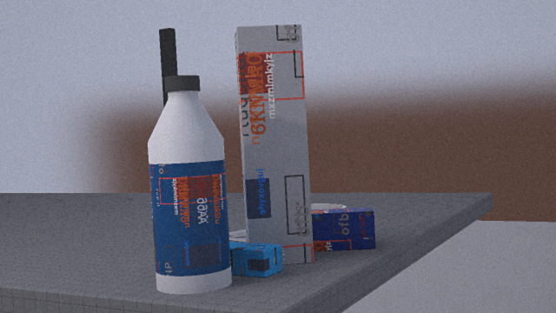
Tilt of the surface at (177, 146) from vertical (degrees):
0
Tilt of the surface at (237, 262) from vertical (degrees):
0
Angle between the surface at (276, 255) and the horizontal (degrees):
90
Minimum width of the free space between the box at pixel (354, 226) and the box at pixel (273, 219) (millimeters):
7
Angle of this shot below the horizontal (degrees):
2
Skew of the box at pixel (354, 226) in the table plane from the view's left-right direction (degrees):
3
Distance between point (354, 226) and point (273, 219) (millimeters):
104
